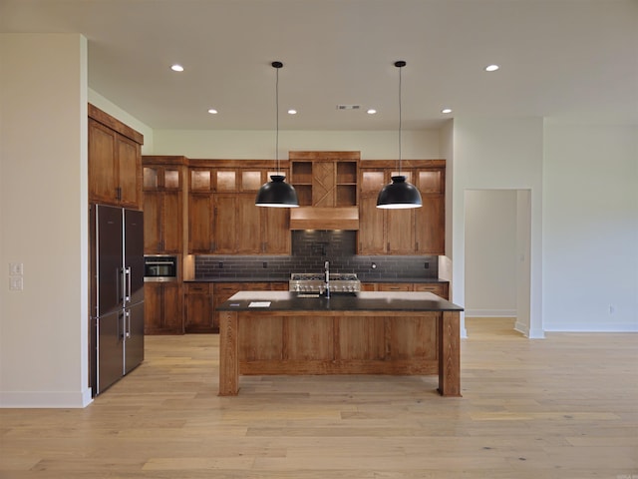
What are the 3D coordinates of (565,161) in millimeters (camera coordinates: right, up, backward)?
(4188, 1328, -6328)

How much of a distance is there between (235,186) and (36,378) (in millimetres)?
3899

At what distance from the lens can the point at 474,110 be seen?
18.2 ft

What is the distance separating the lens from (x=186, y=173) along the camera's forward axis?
6293 millimetres

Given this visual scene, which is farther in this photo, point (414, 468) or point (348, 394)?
point (348, 394)

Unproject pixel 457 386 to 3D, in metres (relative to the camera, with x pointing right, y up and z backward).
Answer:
(1.35, -1.44, -3.64)

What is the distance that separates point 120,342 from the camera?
406cm

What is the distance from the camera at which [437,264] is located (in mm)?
6758

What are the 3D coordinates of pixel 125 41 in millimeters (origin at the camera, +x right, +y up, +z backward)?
(-1842, 1880, -3541)

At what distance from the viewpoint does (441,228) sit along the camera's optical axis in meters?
6.36

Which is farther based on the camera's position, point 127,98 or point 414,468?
point 127,98

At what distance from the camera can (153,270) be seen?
6125 millimetres

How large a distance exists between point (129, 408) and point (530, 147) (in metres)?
6.45

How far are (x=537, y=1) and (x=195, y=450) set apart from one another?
170 inches

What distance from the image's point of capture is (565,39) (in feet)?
11.5

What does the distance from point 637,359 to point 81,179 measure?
6.78 m

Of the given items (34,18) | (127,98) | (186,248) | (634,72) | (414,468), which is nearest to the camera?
(414,468)

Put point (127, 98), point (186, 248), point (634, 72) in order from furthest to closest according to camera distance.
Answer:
point (186, 248), point (127, 98), point (634, 72)

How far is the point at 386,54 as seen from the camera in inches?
149

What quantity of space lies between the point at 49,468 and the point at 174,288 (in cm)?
370

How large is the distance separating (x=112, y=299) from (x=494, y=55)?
15.3 ft

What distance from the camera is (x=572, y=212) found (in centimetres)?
633

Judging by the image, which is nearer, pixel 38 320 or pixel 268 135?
pixel 38 320
